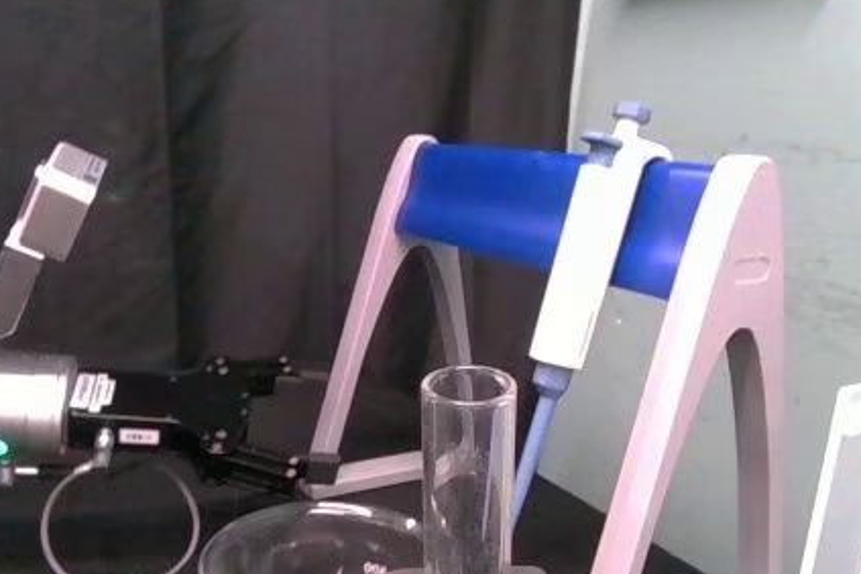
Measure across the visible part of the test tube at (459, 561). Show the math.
Actual size ≈ 1.5 cm
Edges: (424, 561), (509, 561)
Apparent size = 509 − 424 = 85 px
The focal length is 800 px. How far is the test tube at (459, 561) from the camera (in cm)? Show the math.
Depth = focal length × actual size ÷ apparent size = 800 × 1.5 ÷ 85 = 14.1 cm
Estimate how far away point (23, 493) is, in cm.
57.7
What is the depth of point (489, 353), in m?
1.04
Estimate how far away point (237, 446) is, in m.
0.44
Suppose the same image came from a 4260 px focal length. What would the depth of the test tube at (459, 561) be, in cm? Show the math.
Depth = focal length × actual size ÷ apparent size = 4260 × 1.5 ÷ 85 = 75.2 cm
